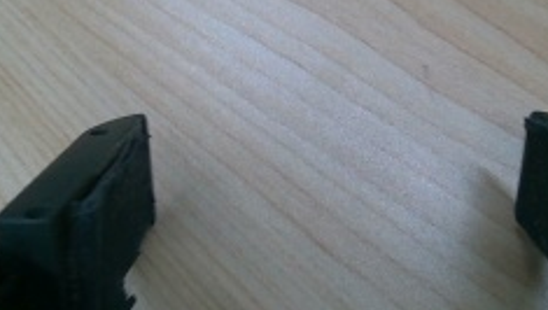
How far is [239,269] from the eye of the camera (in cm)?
10.2

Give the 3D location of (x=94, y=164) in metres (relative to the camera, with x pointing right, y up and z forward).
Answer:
(-0.025, -0.001, 0.071)

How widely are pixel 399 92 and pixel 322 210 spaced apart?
0.03 meters

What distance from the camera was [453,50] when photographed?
120mm

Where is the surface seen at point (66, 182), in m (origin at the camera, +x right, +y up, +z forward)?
(-0.026, -0.003, 0.066)

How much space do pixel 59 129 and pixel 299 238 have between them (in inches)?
2.31

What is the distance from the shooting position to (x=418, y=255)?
0.333ft

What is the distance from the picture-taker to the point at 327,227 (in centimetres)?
10.4

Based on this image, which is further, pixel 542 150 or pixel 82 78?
pixel 82 78

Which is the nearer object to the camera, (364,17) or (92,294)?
(92,294)

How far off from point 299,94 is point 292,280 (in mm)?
41

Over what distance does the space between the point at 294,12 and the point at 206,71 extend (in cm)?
2.7

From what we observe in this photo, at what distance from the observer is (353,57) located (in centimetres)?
12.0

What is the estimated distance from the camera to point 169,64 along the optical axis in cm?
12.0

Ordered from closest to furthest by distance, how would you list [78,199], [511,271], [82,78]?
[78,199]
[511,271]
[82,78]

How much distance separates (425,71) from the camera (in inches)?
4.64

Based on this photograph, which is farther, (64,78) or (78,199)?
(64,78)

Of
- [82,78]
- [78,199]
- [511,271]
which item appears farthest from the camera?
[82,78]

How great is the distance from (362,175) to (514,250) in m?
0.03

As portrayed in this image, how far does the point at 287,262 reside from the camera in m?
0.10

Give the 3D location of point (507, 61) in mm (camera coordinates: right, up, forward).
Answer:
(56, 22, 118)

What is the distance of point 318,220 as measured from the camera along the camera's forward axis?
0.344ft

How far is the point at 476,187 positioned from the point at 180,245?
6.2 centimetres
